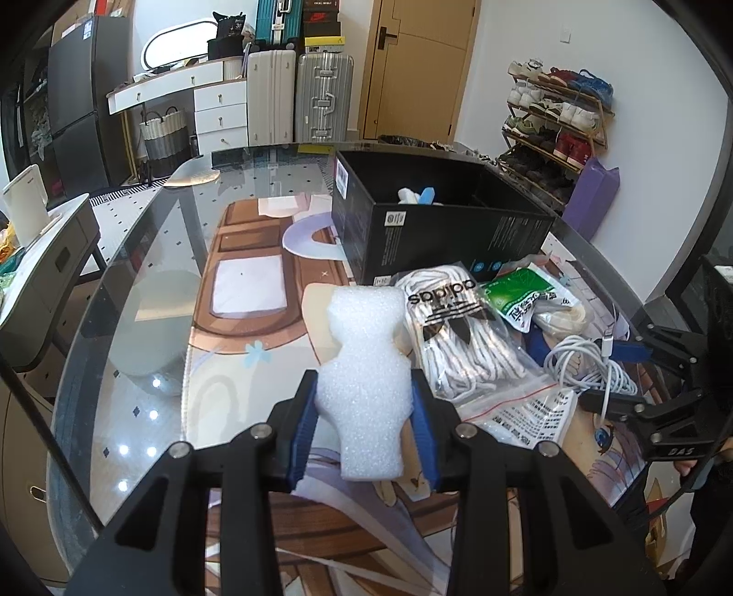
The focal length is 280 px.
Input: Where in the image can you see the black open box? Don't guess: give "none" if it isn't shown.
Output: (x=440, y=229)
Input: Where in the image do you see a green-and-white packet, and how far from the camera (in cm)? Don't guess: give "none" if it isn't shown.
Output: (x=527, y=298), 19.3 centimeters
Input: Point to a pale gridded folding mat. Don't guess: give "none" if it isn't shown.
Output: none
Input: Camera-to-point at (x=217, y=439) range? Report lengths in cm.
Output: ~12.3 centimeters
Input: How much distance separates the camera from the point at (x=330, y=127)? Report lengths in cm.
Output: ~154.6 centimeters
